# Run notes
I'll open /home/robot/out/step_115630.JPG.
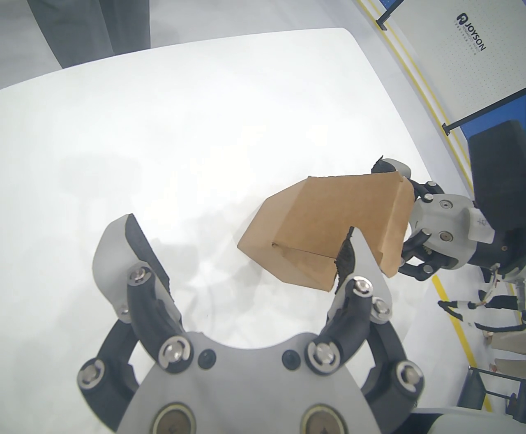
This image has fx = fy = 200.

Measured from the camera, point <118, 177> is 192 millimeters away.
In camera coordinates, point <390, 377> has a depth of 61 millimeters.
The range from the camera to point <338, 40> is 419 millimeters.
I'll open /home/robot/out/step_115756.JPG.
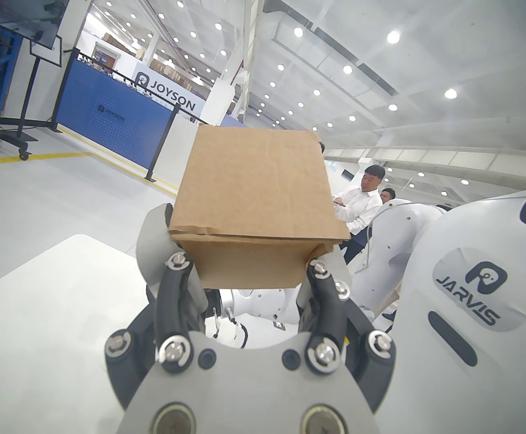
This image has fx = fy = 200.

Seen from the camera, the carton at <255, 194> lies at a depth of 98 millimeters.
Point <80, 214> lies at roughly 1572 millimeters from the camera.
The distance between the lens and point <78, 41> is 2310 millimeters.
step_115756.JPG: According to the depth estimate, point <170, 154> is 2924 millimeters from the camera.
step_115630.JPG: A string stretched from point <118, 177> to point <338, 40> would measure 543 millimeters.
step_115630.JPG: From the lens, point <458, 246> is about 167 millimeters away.
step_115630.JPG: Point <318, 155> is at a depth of 323 millimeters.
